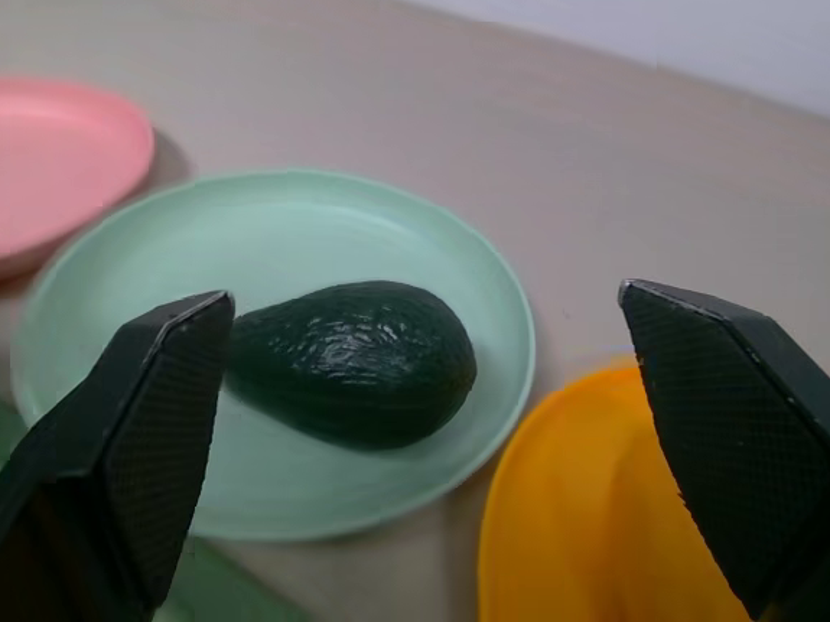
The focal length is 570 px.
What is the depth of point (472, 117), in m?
0.411
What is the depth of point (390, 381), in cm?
17.4
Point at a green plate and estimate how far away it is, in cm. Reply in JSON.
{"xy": [279, 238], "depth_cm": 27.2}
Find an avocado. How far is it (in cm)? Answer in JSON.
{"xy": [355, 361], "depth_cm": 17.6}
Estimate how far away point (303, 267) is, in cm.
25.8
